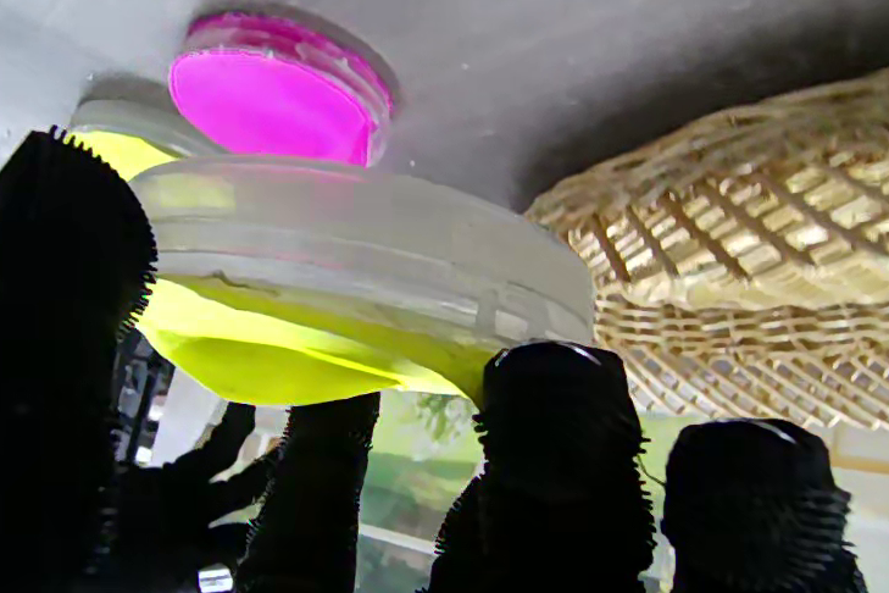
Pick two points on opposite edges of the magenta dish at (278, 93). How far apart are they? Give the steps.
Physical size ≈ 8.7 cm
Edges: (170, 73), (390, 102)
Apparent size = √((390 − 170)² + (102 − 73)²) = 222 px
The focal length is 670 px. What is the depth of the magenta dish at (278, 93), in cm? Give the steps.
Distance from the camera = focal length × physical size / apparent size = 670 × 8.7 / 222 = 26.3 cm
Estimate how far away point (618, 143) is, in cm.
27.7
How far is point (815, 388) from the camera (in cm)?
35.5
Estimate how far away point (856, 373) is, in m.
0.34
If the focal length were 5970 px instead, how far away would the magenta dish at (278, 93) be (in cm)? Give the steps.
Distance from the camera = focal length × physical size / apparent size = 5970 × 8.7 / 222 = 234.0 cm
